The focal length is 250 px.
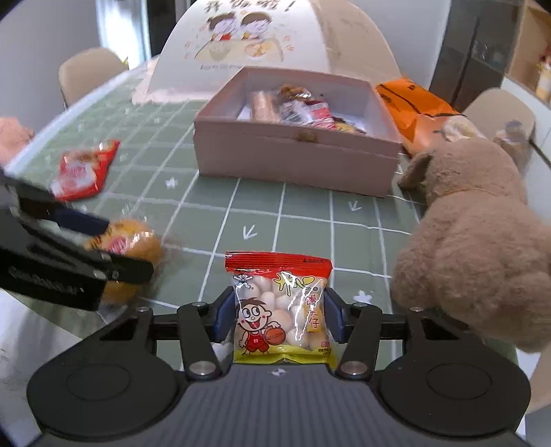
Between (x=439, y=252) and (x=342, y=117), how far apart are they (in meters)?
0.299

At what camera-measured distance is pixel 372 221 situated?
23.3cm

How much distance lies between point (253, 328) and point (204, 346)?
0.059 m

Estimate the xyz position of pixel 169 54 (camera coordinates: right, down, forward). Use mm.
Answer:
(-212, -349, 384)

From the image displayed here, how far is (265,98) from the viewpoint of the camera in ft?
1.075

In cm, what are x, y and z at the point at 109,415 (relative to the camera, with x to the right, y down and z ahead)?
(-3.4, 3.8, 3.4)

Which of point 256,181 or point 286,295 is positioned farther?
point 256,181

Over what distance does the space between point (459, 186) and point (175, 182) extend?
0.271 meters

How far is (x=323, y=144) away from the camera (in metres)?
0.220

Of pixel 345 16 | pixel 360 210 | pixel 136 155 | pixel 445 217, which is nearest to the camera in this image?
pixel 445 217

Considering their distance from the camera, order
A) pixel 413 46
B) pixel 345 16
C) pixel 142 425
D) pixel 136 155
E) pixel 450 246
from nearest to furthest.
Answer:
1. pixel 142 425
2. pixel 450 246
3. pixel 136 155
4. pixel 345 16
5. pixel 413 46

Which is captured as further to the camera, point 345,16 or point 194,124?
point 345,16

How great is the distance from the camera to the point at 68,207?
14.5cm

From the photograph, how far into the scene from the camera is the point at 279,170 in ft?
0.813

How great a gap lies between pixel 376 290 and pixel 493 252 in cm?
10.5

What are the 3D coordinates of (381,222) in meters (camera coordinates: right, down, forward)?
(0.100, -0.009, 0.232)

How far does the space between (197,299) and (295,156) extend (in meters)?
0.152

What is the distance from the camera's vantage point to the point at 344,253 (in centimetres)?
20.8

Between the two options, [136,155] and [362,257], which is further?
[136,155]

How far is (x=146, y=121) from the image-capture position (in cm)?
35.0

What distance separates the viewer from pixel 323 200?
0.247 m

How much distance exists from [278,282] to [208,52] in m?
0.452

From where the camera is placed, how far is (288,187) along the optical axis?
255 mm
